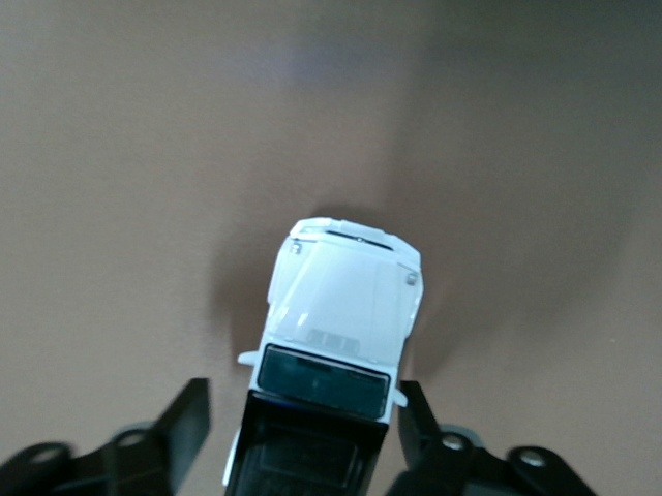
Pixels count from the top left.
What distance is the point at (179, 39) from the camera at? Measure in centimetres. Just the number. 14.7
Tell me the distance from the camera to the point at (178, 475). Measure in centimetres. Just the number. 12.4
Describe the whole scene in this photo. A white toy vehicle with a black roof and a dark windshield sits on a plain brownish-grey surface, seen from above. Two black gripper fingers reach in from the bottom, one on either side of the toy. Soft shadows fall across the surface around and beyond it.
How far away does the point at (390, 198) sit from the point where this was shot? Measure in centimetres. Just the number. 15.3
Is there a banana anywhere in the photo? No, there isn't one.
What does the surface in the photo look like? A plain, smooth, brownish-grey surface
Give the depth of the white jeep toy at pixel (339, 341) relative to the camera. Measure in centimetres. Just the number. 12.1
